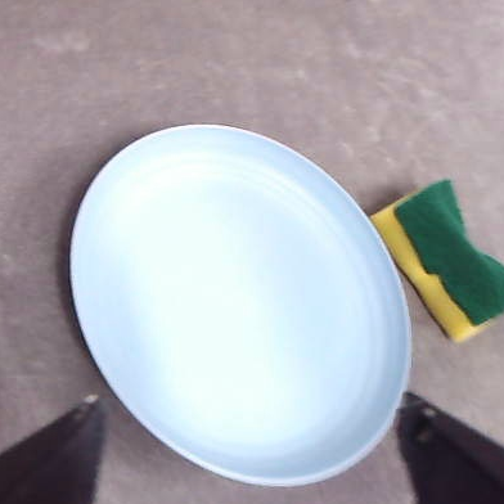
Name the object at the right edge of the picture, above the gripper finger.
A green and yellow sponge
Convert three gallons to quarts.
12 quarts
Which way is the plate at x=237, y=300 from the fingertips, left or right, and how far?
9 millimetres left
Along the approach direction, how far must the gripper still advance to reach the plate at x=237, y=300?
roughly 191 millimetres
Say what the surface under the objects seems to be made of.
Possibly stone or concrete
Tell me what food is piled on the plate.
There is no food on the plate; it is empty.
